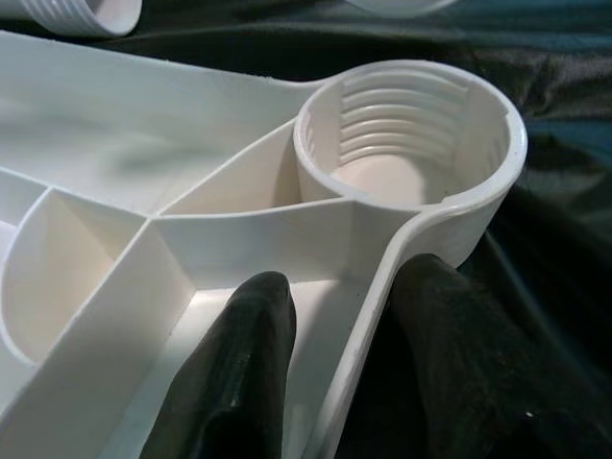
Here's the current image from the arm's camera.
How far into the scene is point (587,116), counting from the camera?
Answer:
I'd estimate 151 mm.
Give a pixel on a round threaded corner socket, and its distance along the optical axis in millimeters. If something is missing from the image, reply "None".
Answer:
(408,142), 141 mm
